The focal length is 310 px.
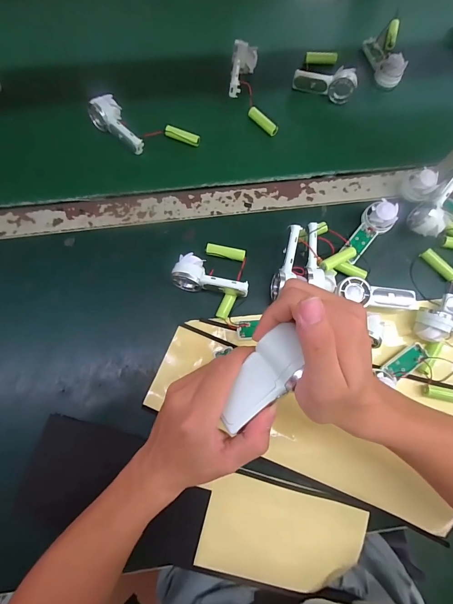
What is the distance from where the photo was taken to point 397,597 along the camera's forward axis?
1.233ft

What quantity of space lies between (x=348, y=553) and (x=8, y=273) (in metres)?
0.526

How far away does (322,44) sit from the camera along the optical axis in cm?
58.4

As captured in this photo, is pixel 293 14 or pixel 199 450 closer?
pixel 199 450

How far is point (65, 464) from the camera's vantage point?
13.29 inches

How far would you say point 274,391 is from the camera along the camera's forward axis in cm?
23.4

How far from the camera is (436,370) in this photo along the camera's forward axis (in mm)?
385

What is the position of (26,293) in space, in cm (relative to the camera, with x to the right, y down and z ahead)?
(-25.5, -1.1, 39.6)

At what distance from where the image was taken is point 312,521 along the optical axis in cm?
35.8

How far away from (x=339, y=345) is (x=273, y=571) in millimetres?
304

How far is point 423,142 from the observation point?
1.797 ft

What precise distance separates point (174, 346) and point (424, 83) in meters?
0.561

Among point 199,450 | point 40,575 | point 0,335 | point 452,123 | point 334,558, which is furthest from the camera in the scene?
point 452,123

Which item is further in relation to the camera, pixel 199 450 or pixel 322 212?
pixel 322 212

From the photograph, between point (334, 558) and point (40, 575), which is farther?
point (334, 558)

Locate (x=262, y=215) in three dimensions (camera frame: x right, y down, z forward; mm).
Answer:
(49, -119, 429)

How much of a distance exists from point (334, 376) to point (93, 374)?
28.9cm

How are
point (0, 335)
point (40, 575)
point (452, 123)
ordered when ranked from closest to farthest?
point (40, 575) < point (0, 335) < point (452, 123)

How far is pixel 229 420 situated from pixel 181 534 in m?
0.200

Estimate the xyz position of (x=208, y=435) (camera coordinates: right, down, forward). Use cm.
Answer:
(-1.3, 9.7, 22.7)

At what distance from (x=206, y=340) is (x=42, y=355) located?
0.200 meters

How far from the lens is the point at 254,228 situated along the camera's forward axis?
426 mm

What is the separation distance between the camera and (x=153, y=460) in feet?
0.840
